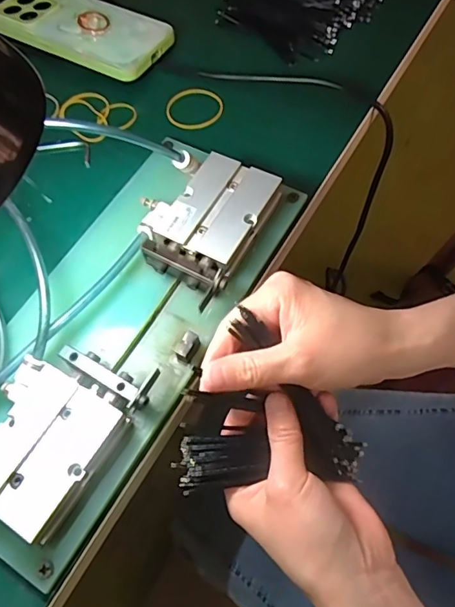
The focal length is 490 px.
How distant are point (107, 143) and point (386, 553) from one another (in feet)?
1.109

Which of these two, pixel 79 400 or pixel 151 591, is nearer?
pixel 79 400

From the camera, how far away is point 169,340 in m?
0.298

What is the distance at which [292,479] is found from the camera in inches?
10.10

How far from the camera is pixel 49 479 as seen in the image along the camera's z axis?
24.8cm

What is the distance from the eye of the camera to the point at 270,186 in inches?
12.52

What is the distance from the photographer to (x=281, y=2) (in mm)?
431

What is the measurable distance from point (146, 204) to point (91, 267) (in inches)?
2.22

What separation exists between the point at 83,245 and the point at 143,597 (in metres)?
0.784

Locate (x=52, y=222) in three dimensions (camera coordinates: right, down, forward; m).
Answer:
(-0.127, -0.059, 0.356)

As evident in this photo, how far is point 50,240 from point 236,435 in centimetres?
18.8

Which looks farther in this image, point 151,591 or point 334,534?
point 151,591

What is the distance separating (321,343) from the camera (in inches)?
9.92

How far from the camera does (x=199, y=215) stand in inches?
12.55

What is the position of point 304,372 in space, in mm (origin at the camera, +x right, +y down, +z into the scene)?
(40, 35, 252)

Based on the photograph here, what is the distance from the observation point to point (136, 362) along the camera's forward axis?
292 mm

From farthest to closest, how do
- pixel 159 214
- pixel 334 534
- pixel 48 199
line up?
pixel 48 199 → pixel 159 214 → pixel 334 534

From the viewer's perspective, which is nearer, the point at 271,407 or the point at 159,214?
the point at 271,407

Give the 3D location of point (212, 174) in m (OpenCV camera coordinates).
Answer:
(-0.010, -0.087, 0.332)

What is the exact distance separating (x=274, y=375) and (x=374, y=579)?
112 mm

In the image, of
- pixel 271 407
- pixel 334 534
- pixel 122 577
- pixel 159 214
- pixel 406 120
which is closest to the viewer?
pixel 334 534

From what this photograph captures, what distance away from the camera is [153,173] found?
35.4cm
